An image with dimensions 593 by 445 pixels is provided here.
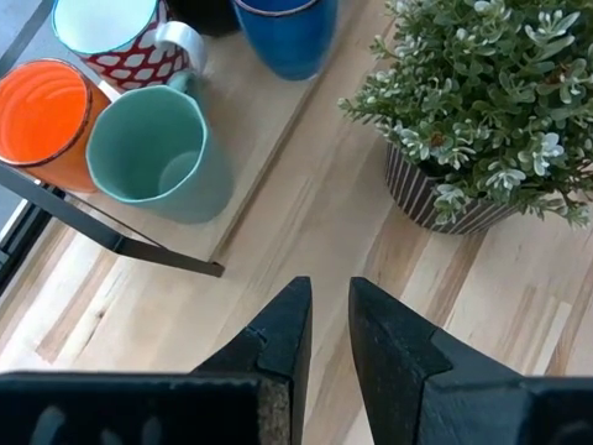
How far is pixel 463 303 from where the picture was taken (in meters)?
0.36

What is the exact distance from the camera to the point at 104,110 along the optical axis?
0.28 meters

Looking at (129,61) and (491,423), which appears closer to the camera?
(491,423)

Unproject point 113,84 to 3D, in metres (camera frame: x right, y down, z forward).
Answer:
(-0.150, -0.113, 0.327)

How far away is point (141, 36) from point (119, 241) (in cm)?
16.5

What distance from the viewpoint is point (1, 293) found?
0.42m

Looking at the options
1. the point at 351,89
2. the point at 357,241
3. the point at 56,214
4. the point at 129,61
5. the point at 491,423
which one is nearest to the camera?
the point at 491,423

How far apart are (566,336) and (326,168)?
261mm

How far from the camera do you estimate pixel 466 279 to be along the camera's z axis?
0.36 m

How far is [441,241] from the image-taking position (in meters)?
0.37

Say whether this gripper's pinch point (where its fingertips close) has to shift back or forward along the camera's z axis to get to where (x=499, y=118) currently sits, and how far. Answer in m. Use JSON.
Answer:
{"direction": "forward", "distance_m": 0.091}

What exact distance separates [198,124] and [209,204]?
0.07 m

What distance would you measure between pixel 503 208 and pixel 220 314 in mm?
261

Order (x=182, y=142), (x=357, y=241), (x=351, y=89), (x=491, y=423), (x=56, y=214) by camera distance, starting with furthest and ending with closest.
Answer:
1. (x=351, y=89)
2. (x=357, y=241)
3. (x=182, y=142)
4. (x=56, y=214)
5. (x=491, y=423)

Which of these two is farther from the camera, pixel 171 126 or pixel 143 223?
pixel 143 223

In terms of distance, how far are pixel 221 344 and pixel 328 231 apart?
14.7 centimetres

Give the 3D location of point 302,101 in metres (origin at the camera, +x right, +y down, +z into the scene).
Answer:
(0.005, -0.116, 0.385)

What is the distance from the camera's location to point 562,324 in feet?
1.12

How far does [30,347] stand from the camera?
1.314ft

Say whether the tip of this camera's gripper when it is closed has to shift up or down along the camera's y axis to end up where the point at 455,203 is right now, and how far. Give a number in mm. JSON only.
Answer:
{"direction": "up", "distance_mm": 31}

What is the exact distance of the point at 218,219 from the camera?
1.186ft

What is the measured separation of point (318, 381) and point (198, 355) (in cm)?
11.5

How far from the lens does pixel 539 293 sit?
13.76 inches

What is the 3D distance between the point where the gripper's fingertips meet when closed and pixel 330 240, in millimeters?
279

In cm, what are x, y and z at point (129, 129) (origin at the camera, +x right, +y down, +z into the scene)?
(-12.7, -7.1, 30.4)

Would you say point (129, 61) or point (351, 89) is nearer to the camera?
point (129, 61)

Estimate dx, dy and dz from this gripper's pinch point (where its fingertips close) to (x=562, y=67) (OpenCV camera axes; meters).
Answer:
(0.109, -0.090, 0.069)
